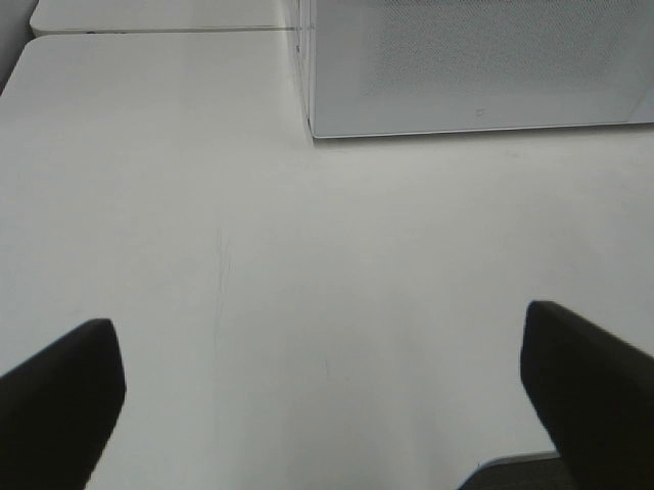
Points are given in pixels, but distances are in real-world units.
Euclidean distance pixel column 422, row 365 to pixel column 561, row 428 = 27.7 cm.
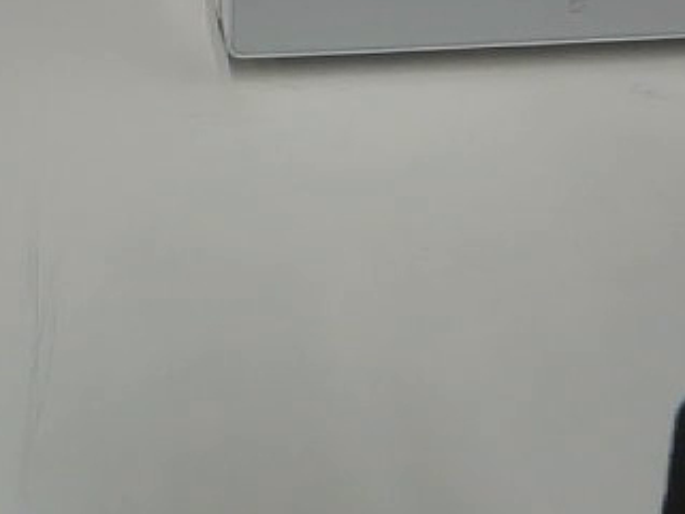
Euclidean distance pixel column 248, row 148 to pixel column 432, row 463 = 17.8 cm.
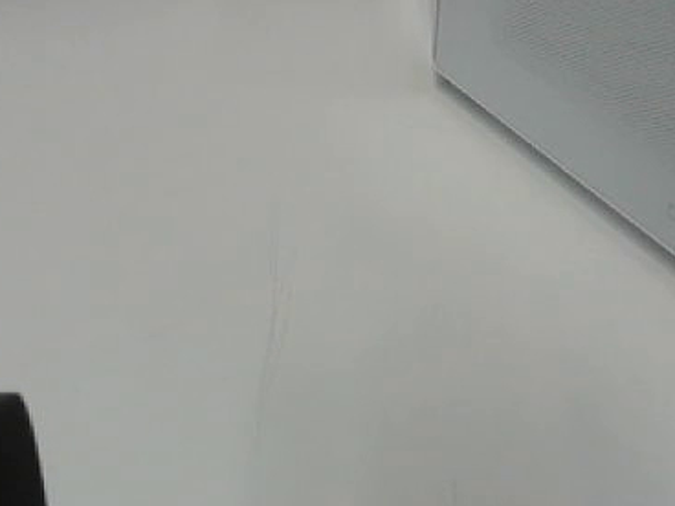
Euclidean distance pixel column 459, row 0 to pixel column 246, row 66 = 14.2 cm.
